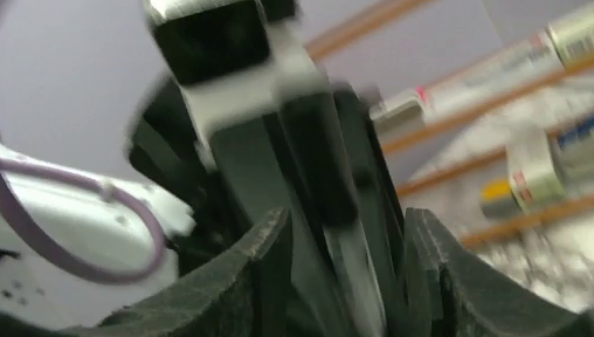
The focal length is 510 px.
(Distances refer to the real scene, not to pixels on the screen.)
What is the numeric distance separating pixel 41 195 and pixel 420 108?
427 mm

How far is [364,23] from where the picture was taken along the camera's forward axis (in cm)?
58.0

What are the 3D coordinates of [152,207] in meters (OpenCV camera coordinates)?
(-0.091, 0.025, 0.345)

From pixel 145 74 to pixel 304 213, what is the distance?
2.074ft

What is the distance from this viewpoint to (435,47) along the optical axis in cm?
87.9

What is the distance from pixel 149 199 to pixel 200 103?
153mm

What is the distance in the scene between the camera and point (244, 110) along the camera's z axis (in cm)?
20.8

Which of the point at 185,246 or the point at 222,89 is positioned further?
the point at 185,246

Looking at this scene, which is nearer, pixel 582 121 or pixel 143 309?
pixel 143 309

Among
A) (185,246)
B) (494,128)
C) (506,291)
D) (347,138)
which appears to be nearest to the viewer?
(506,291)

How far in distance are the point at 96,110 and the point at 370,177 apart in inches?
25.35

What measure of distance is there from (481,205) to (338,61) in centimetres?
35.5

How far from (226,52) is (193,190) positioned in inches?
4.40

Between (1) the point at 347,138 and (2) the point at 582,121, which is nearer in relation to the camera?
(1) the point at 347,138

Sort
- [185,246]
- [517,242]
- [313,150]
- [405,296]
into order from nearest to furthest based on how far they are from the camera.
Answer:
[313,150] < [405,296] < [185,246] < [517,242]

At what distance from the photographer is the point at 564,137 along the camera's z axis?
583 millimetres

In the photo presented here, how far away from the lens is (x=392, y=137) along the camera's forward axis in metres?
0.64

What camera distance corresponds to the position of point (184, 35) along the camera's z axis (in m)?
0.20

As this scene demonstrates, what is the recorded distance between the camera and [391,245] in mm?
169

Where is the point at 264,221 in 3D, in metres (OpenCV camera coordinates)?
(-0.008, 0.013, 0.130)

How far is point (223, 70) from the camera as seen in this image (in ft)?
0.71

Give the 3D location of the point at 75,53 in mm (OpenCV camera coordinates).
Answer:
(-294, -156, 727)

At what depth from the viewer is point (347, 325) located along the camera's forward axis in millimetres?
153
